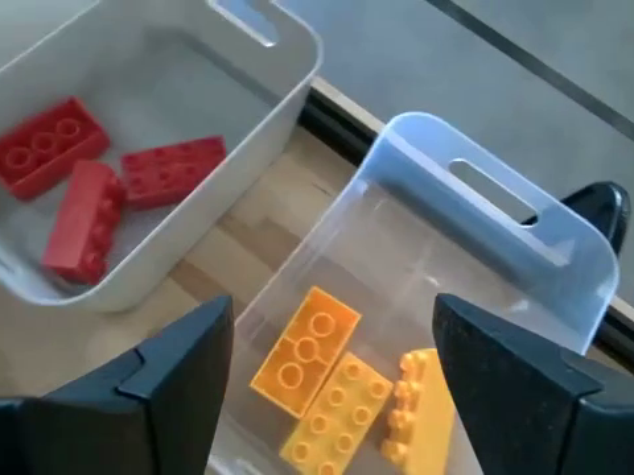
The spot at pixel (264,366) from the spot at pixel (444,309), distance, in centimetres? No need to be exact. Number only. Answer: 15
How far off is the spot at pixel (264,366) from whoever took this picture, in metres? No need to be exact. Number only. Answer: 0.23
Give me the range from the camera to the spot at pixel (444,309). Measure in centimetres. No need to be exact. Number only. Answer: 10
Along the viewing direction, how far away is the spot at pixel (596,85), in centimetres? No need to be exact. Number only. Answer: 156
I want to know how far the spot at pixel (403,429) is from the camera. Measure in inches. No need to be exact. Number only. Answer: 9
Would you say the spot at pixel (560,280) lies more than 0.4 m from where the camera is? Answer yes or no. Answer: no
